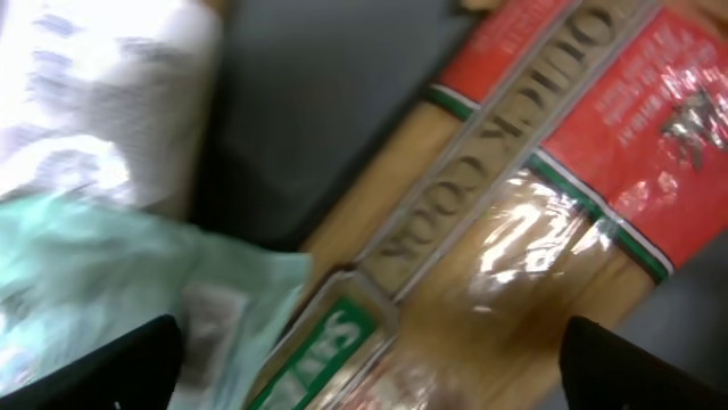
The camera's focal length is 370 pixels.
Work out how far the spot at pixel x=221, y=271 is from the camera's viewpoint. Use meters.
0.106
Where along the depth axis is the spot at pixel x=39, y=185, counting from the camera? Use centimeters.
9.8
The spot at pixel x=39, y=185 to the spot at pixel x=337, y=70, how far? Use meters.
0.091
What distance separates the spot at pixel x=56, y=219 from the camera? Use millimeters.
99
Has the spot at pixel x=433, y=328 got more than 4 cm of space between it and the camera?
yes
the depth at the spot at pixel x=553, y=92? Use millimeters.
87
